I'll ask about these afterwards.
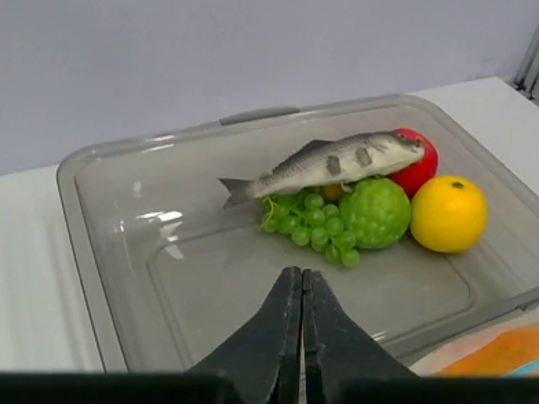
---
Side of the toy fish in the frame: right.
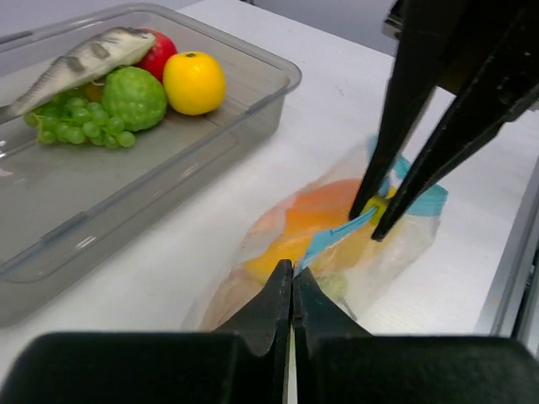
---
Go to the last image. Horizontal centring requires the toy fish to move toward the right.
